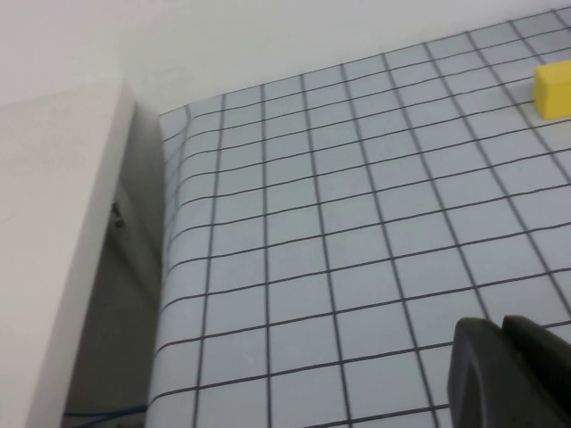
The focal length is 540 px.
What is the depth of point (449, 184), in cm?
44.7
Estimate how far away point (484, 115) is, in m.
0.507
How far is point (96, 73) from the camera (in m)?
0.633
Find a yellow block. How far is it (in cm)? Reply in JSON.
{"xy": [553, 89], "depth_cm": 46.7}
